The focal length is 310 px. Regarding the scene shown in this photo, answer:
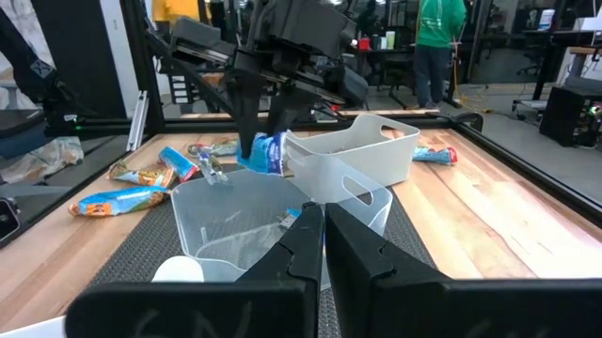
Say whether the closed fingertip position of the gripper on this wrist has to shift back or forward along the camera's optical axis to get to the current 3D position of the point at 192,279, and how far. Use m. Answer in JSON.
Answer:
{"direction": "forward", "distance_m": 0.095}

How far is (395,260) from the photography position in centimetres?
6.7

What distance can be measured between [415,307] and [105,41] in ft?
11.716

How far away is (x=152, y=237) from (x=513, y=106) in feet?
15.262

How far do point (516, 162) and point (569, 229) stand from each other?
0.617 ft

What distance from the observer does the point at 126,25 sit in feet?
2.150

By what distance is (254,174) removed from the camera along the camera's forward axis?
1.183 ft

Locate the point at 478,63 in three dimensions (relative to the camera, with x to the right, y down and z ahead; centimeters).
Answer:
(250.4, -147.5, 427.0)

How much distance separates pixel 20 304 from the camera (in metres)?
0.285

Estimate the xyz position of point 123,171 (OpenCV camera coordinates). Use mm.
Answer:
(-297, 5, 516)

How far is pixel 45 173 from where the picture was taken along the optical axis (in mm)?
2547

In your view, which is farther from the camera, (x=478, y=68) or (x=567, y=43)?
(x=478, y=68)

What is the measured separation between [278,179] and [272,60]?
6.13 inches

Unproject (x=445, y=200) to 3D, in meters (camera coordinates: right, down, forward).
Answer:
(0.212, 0.047, 0.445)

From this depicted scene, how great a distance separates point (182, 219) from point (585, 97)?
378.9 cm

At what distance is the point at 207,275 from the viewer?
8.73 inches

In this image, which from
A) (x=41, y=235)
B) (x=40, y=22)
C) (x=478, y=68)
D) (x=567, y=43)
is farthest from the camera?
(x=478, y=68)

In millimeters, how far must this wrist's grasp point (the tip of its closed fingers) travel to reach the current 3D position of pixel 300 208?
304

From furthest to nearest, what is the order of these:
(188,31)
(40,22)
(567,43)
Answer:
(567,43)
(40,22)
(188,31)

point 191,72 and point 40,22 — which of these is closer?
point 191,72

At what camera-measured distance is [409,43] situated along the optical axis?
406.1 centimetres

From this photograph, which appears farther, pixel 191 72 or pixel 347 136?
pixel 191 72

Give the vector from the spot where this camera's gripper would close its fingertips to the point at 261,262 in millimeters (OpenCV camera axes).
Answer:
(-19, 2, -43)

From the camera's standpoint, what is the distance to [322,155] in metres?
0.382

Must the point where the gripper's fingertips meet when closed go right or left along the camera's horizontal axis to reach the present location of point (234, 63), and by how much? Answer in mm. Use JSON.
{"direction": "left", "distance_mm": 64}

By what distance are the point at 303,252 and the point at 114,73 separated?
3548mm

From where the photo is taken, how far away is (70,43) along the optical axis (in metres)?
2.785
